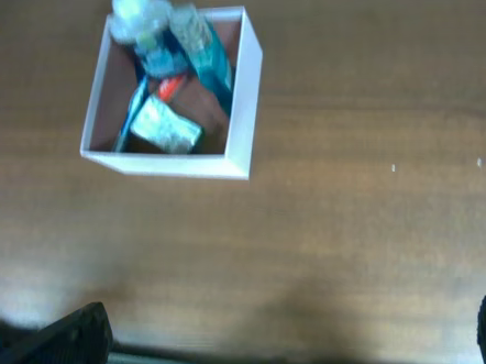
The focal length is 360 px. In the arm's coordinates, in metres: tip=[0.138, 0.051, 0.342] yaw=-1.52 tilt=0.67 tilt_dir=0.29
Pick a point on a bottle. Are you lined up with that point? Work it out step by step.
Bottle: pixel (191, 29)
Going straight down, the gripper lands at: (335, 283)
Offset right in the picture ≈ -0.124 m
Offset up in the picture ≈ 0.243 m
Picture right, in the arm's axes = (cos(yaw), sin(yaw)) = (cos(-1.52), sin(-1.52)) = (0.051, -0.999)
Picture up, in the arm's axes = (-sin(yaw), cos(yaw)) = (0.999, 0.051)
Move = offset right * picture right + offset up * picture up = -0.124 * (0.051, -0.999) + 0.243 * (0.999, 0.051) = (0.236, 0.136) m
Goal = tip + move = (0.138, 0.051) + (0.236, 0.136) = (0.374, 0.187) m
Distance to move = sqrt(0.236^2 + 0.136^2) = 0.272 m
Lined up (within 0.02 m)? 0.272 >= 0.02, so no
